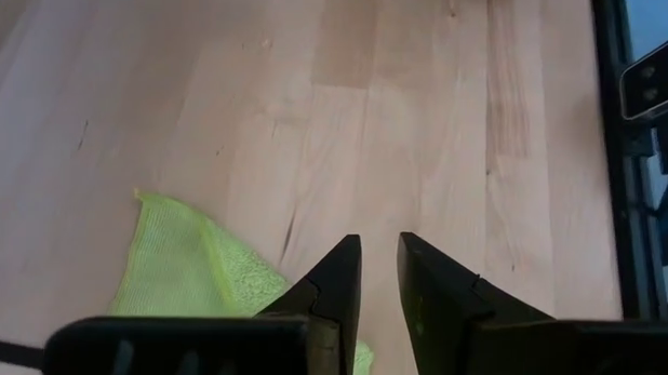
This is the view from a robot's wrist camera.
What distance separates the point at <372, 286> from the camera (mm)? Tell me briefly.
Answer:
The depth is 231 mm.
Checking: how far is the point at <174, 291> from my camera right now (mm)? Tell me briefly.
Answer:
About 225 mm from the camera.
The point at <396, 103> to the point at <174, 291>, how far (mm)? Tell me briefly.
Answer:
It comes to 207 mm.
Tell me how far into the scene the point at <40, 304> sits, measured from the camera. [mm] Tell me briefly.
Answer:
Estimated at 224 mm.
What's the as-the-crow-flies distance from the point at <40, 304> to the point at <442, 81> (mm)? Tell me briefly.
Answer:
Estimated: 324 mm.
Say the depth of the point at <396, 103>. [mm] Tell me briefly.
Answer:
Close to 274 mm.
